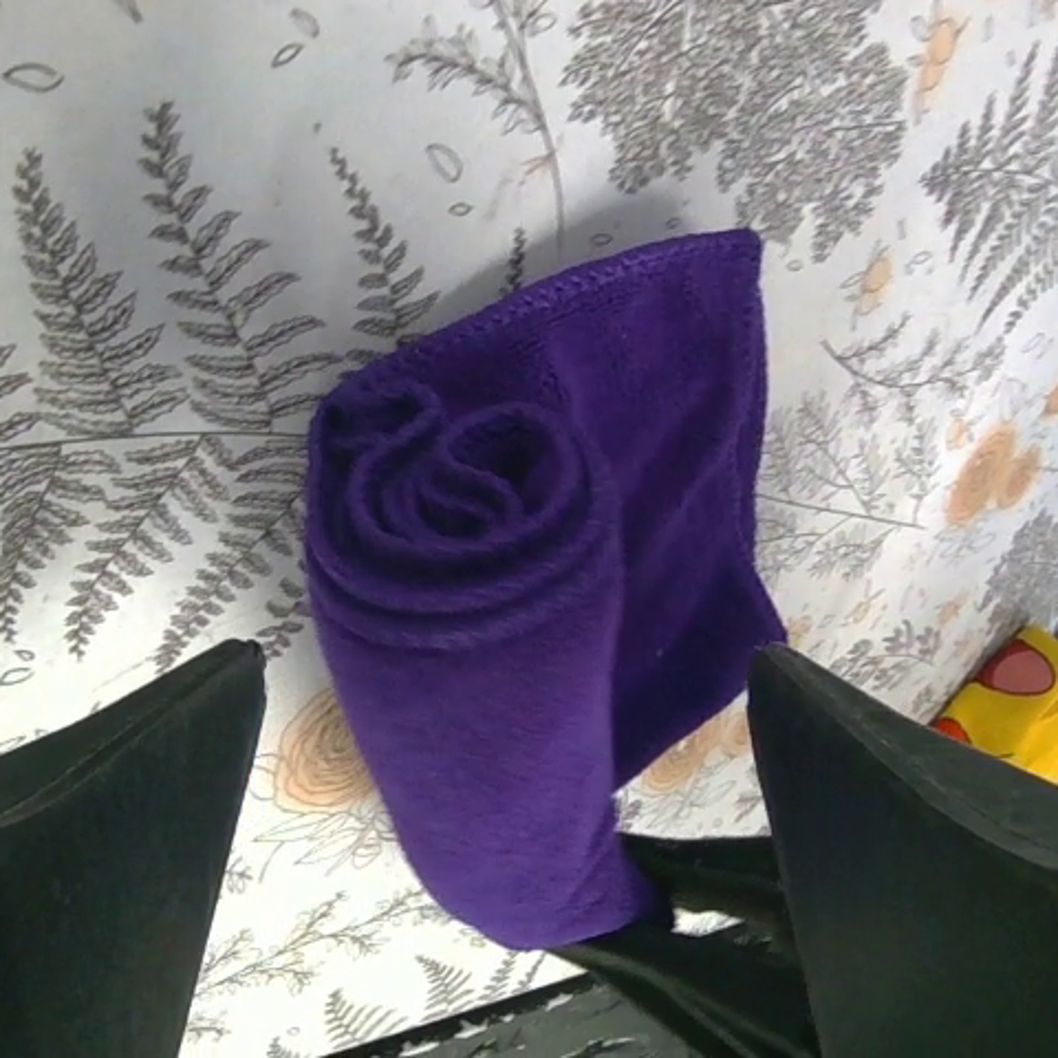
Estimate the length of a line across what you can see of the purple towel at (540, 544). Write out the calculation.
Actual size ≈ 13.5 cm
Edges: (526, 290), (563, 941)
Size in pixels = √((563 − 526)² + (941 − 290)²) = 652 px
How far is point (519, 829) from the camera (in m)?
0.178
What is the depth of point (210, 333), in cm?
15.5
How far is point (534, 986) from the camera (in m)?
0.344
